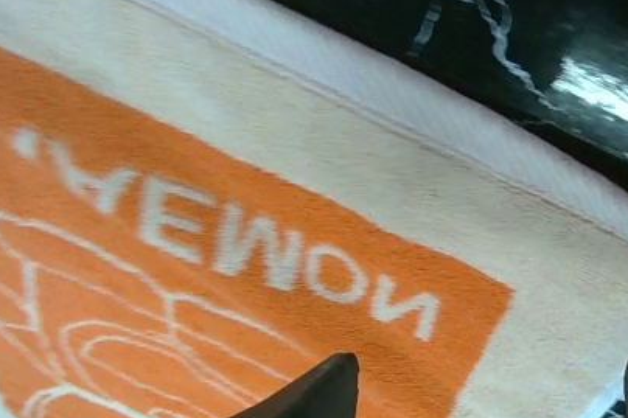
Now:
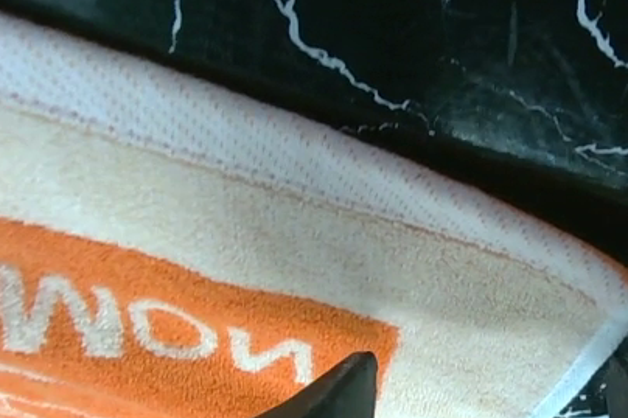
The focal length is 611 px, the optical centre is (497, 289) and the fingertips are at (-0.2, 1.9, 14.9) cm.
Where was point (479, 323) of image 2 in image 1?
[580, 292]
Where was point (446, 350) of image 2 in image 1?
[548, 315]
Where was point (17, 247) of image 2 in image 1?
[250, 190]
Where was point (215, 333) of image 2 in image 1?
[367, 281]
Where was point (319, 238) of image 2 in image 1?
[475, 204]
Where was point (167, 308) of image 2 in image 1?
[338, 254]
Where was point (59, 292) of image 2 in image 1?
[264, 231]
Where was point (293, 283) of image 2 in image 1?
[443, 241]
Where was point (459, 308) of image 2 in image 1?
[567, 276]
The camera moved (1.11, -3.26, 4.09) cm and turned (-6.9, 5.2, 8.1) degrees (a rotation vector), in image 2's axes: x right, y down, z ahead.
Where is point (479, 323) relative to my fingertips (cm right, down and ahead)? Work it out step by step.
Same point in image 1: (580, 292)
Lens distortion: small
Corrected for the turn = (580, 292) rotated by (6.9, -5.2, -8.1) degrees = (519, 211)
Disparity in y = 211 − 323 = -112 px
Pixels from centre = 211 − 289 = -78 px
Depth = (focal length × move down − pixels from centre × move ahead) ÷ disparity = (611 × (-3.26) − (-78) × 4.09) ÷ (-112) = (-1991.86 − (-319.02)) ÷ (-112) = -1672.84 ÷ (-112) = 14.9 cm
Right of the camera = (x − centre x) × depth ÷ focal length = (479 − 497) × 14.9 ÷ 611 = -0.4 cm
Down from the camera = (y − centre y) × depth ÷ focal length = (323 − 289) × 14.9 ÷ 611 = 0.8 cm
Offset = (right, down, depth) − fingertips = (-0.4, 0.8, 14.9) − (-0.2, 1.9, 14.9) = (-0.2, -1.1, 0.0) cm
Between the fingers? maybe
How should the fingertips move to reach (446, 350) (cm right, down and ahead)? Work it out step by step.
Same point in image 1: (548, 315)
Lens distortion: small
Corrected for the turn = (548, 315) rotated by (6.9, -5.2, -8.1) degrees = (491, 238)
Disparity in y = 238 − 350 = -112 px
Pixels from centre = 238 − 289 = -51 px
Depth = (focal length × move down − pixels from centre × move ahead) ÷ disparity = (611 × (-3.26) − (-51) × 4.09) ÷ (-112) = (-1991.86 − (-208.59)) ÷ (-112) = -1783.27 ÷ (-112) = 15.9 cm
Right of the camera = (x − centre x) × depth ÷ focal length = (446 − 497) × 15.9 ÷ 611 = -1.3 cm
Down from the camera = (y − centre y) × depth ÷ focal length = (350 − 289) × 15.9 ÷ 611 = 1.6 cm
Offset = (right, down, depth) − fingertips = (-1.3, 1.6, 15.9) − (-0.2, 1.9, 14.9) = (-1.1, -0.3, 1.0) cm
Between the fingers? maybe
